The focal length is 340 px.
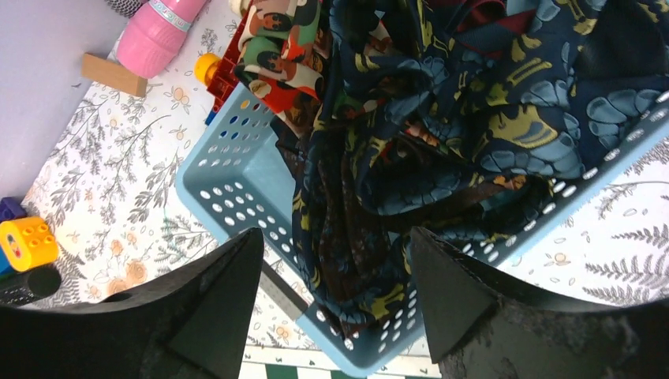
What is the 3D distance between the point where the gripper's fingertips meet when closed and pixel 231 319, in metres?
0.059

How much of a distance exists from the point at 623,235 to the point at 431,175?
17.0 centimetres

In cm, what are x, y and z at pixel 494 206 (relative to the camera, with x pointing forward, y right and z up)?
(23.2, 10.7, -0.9)

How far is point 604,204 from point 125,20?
19.07 inches

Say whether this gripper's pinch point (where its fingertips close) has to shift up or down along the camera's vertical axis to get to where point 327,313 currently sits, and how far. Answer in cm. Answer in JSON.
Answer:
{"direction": "down", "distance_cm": 7.1}

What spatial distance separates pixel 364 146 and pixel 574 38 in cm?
14.5

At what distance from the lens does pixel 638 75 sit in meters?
0.194

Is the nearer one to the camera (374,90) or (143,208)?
(374,90)

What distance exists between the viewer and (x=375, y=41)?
241 mm

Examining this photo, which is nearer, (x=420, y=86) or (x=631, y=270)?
(x=420, y=86)

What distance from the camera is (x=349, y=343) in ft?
0.840

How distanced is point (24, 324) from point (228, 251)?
0.073 meters

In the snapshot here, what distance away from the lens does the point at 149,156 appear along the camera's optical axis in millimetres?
370

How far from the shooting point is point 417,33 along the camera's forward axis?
0.652 feet

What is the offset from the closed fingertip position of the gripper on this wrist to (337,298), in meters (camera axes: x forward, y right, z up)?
(0.096, 0.000, -0.057)

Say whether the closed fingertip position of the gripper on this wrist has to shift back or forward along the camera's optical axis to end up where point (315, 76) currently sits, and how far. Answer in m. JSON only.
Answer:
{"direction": "forward", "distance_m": 0.047}

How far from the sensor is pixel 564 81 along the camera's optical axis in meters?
0.166

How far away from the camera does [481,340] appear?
7.3 centimetres

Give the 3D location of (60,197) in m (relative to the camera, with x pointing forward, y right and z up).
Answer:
(0.415, -0.341, -0.005)

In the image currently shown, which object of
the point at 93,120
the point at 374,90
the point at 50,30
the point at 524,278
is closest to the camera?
the point at 374,90

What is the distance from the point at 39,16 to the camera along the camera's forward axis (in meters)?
0.305

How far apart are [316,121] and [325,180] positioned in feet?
0.163

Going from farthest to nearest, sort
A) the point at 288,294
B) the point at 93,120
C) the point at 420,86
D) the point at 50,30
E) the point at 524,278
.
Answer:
the point at 93,120, the point at 50,30, the point at 524,278, the point at 288,294, the point at 420,86

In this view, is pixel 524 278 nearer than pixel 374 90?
No

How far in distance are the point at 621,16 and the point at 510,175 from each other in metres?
0.110

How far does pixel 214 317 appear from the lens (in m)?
0.089

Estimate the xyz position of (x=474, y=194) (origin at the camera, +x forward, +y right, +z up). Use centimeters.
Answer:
(21.2, 8.5, -0.1)
